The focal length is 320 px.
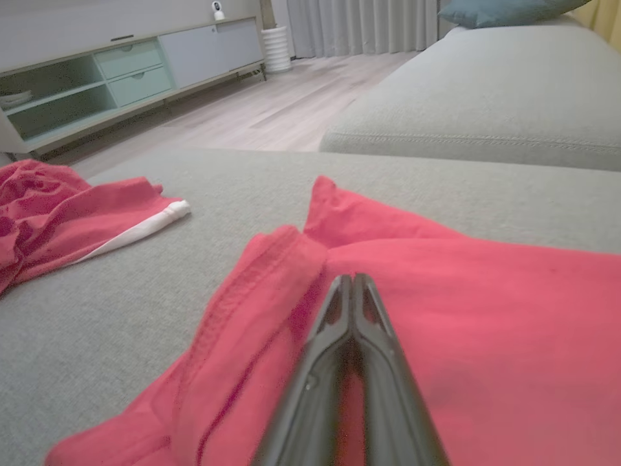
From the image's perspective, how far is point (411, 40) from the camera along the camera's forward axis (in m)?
3.23

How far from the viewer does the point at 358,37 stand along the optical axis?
348.3 centimetres

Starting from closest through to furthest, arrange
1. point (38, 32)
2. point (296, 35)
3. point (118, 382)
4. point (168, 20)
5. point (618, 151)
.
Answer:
point (118, 382)
point (618, 151)
point (38, 32)
point (168, 20)
point (296, 35)

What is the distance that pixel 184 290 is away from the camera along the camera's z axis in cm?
20.0

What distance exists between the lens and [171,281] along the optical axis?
0.688 ft

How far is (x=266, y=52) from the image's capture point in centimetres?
316.8

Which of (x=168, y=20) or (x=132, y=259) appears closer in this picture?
(x=132, y=259)

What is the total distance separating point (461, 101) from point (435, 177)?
299mm

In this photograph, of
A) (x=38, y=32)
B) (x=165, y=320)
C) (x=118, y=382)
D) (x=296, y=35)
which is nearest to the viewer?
(x=118, y=382)

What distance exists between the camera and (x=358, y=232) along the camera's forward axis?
0.14 m

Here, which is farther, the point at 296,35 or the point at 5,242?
the point at 296,35

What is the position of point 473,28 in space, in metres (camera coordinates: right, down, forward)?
(0.665, -0.838, 1.281)

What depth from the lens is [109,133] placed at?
2365mm

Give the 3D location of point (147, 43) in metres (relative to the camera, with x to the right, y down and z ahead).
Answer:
(-0.998, -1.166, 2.145)

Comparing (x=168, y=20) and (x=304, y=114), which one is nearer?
(x=304, y=114)

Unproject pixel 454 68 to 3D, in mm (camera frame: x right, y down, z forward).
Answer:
(289, -330, 632)

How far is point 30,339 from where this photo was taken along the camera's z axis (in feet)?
0.66

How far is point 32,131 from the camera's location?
1788 mm

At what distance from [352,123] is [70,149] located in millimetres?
2273

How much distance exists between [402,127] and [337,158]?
0.20m

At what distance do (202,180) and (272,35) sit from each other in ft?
10.83

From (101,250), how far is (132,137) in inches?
87.03

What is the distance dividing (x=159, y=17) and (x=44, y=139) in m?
1.30
